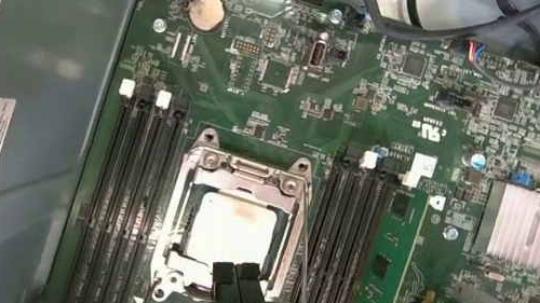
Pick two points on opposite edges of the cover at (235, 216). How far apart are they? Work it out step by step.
True size ≈ 8.0 cm
Opposite edges: (166, 214), (307, 220)
Size in the image = √((307 − 166)² + (220 − 214)²) = 141 px
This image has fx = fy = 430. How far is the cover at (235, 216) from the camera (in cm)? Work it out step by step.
Depth = focal length × true size ÷ size in the image = 430 × 8.0 ÷ 141 = 24.4 cm
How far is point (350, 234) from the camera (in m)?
0.240
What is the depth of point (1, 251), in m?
0.174
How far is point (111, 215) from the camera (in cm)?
24.3
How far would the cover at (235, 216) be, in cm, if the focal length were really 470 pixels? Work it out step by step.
Depth = focal length × true size ÷ size in the image = 470 × 8.0 ÷ 141 = 26.7 cm
